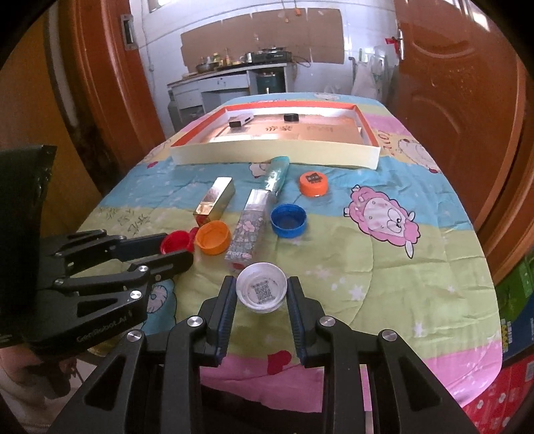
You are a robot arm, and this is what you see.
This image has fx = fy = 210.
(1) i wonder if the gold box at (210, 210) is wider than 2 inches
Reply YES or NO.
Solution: NO
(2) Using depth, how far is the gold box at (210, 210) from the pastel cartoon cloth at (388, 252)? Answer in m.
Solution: 0.161 meters
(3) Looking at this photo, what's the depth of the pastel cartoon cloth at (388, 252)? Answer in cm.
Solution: 14.7 centimeters
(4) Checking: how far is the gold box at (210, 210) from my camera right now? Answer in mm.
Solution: 186 millimeters
